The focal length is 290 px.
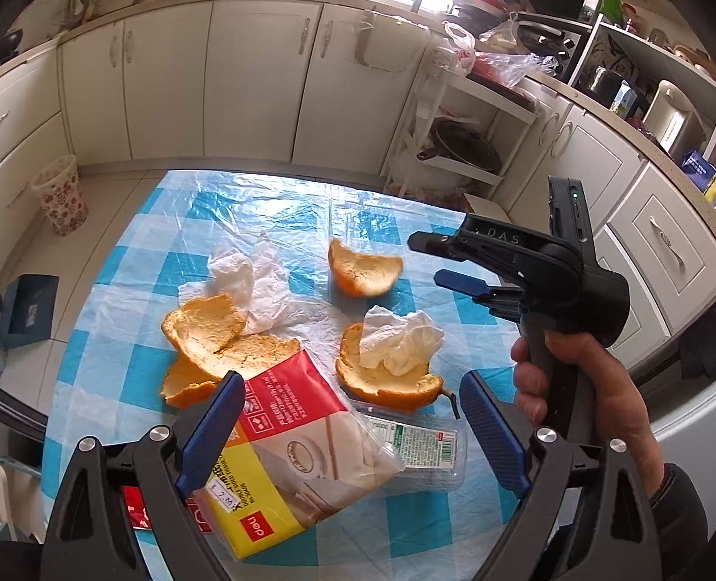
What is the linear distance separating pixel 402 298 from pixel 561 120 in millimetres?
837

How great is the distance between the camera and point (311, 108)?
87.5cm

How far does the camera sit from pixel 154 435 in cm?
6.2

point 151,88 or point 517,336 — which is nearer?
point 517,336

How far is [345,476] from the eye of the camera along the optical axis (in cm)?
13.0

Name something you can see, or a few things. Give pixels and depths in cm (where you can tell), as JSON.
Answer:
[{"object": "larger tissue", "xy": [245, 283], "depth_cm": 24.4}, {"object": "patterned waste bin", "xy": [61, 194]}, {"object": "crumpled white tissue", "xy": [402, 340], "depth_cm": 22.3}, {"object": "blue-checked tablecloth", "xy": [202, 211], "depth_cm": 31.2}, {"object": "clear plastic bottle", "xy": [419, 453]}, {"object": "red wrapper", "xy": [134, 507]}]

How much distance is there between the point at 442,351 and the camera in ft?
0.925

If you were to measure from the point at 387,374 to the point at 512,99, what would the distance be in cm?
90.8

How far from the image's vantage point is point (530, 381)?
15.1 centimetres

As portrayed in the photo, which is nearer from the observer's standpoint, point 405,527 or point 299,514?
point 299,514

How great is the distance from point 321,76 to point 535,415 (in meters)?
1.047

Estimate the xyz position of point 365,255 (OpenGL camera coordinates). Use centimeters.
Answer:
(0.7, 3.6, -29.7)

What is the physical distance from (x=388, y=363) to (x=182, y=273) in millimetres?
217

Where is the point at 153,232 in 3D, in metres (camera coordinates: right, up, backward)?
(-0.237, 0.069, -0.272)

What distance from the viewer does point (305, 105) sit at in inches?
33.99

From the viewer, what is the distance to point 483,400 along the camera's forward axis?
92mm

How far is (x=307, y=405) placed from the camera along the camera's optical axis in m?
0.156
